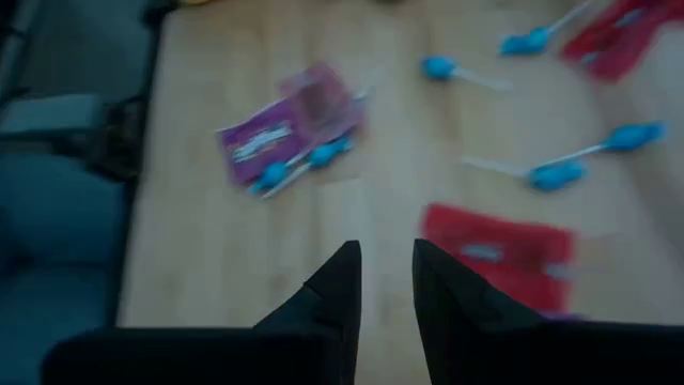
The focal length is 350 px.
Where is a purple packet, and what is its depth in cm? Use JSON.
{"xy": [262, 142], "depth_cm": 34.5}
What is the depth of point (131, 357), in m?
0.037
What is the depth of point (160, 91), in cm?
42.3
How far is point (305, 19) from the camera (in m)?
0.411
